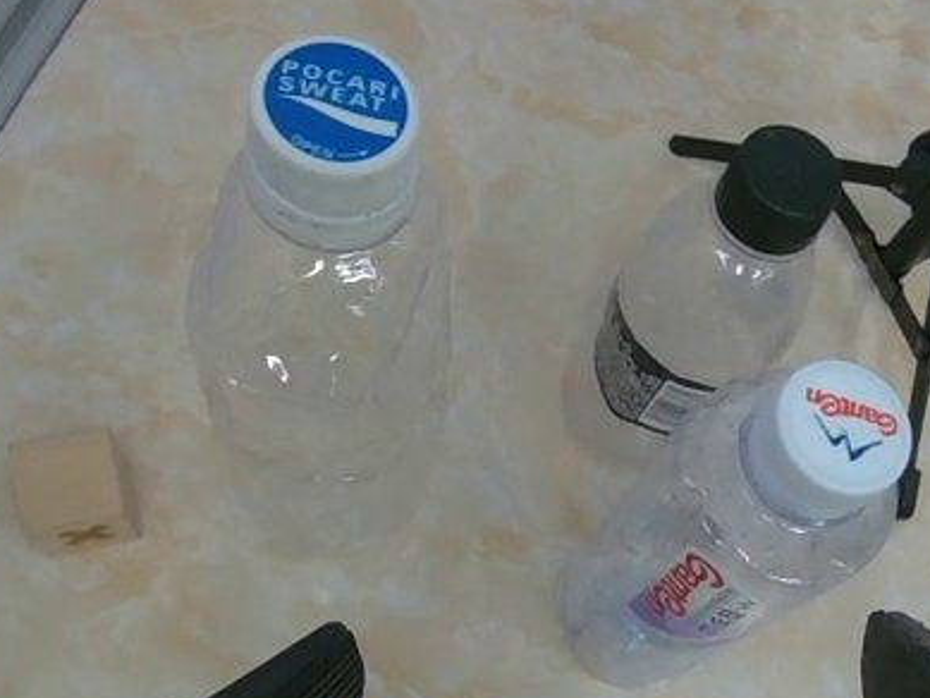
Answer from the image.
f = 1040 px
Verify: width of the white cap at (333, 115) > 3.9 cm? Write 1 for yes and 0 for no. 0
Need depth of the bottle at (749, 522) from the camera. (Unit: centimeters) 23
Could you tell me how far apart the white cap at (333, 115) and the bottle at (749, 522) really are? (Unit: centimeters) 12
